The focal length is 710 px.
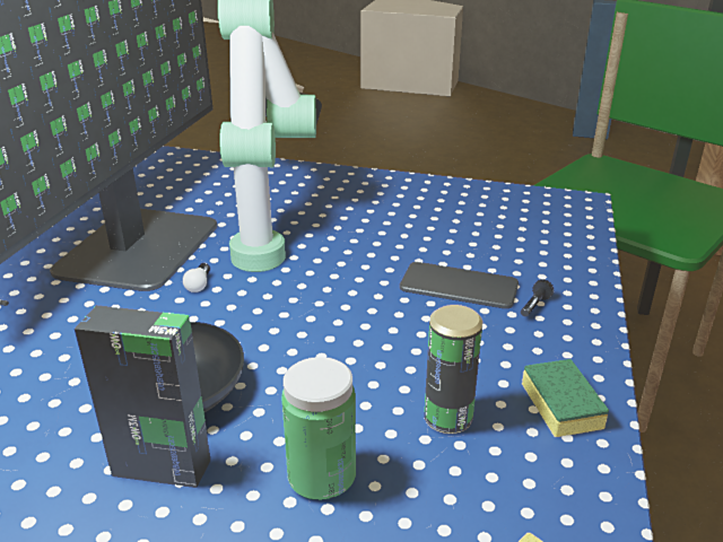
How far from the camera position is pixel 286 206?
122.4 centimetres

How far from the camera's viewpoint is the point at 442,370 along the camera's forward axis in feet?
2.315

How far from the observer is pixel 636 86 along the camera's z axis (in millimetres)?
1694

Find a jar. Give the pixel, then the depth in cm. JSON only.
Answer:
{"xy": [320, 427], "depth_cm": 62.2}

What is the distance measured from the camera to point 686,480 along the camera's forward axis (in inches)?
58.01

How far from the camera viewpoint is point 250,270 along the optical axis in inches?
40.56

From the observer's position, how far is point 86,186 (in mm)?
937

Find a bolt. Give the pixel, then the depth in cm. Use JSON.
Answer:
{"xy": [539, 295], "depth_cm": 94.6}

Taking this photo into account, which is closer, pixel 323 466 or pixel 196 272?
pixel 323 466

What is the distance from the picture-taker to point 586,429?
0.744 meters

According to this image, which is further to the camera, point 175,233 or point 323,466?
point 175,233

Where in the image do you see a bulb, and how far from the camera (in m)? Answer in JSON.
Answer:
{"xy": [197, 278], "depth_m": 0.972}

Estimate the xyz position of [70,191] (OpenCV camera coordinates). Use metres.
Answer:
(-0.360, -0.099, 0.907)

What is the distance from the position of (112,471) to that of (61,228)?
569mm

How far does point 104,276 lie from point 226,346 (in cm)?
27.4

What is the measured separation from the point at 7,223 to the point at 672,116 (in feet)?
4.777

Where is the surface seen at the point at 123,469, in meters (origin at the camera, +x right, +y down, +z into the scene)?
(-0.227, 0.190, 0.695)

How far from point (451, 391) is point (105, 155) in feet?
1.874

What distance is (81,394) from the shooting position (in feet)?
2.654

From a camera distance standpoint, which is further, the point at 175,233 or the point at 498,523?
the point at 175,233
